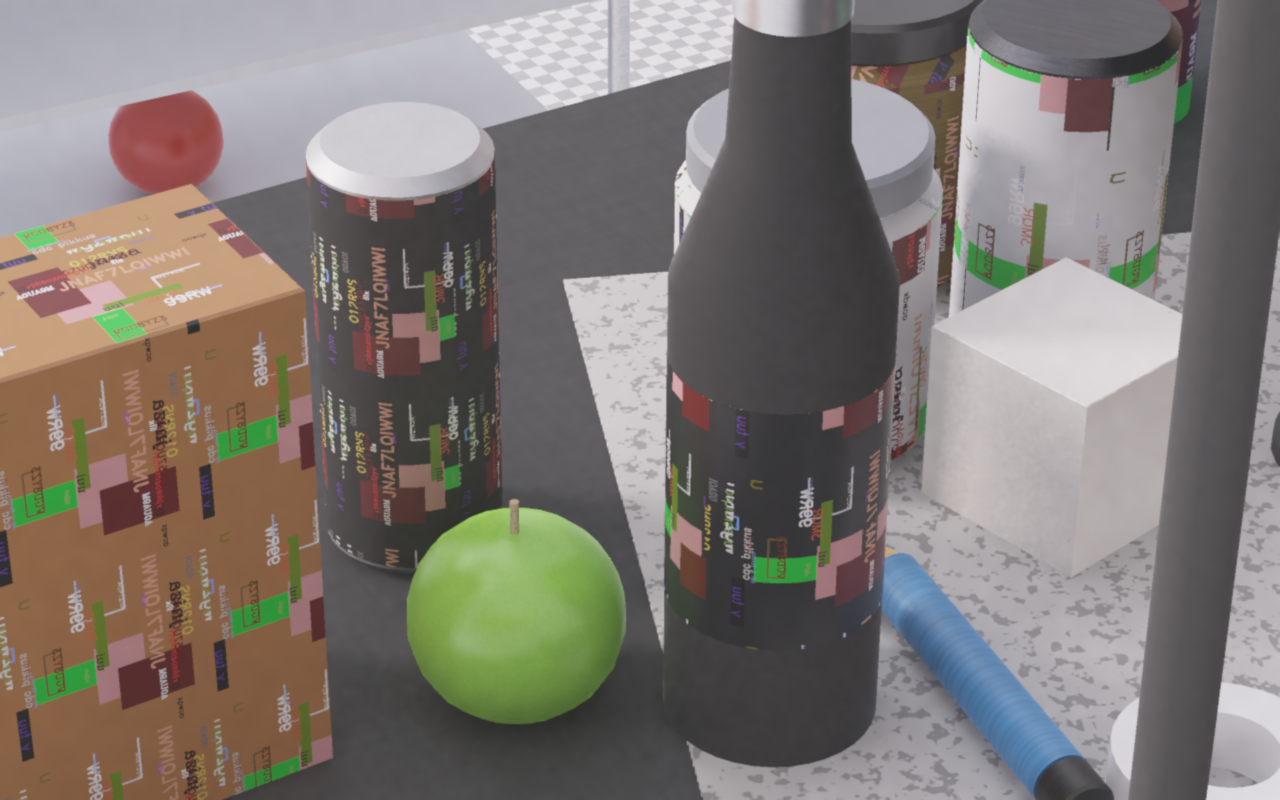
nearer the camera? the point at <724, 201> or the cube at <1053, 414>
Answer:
point at <724, 201>
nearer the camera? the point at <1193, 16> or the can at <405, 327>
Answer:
can at <405, 327>
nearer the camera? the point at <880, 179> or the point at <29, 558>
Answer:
point at <29, 558>
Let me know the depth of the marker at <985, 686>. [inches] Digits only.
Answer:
34.9
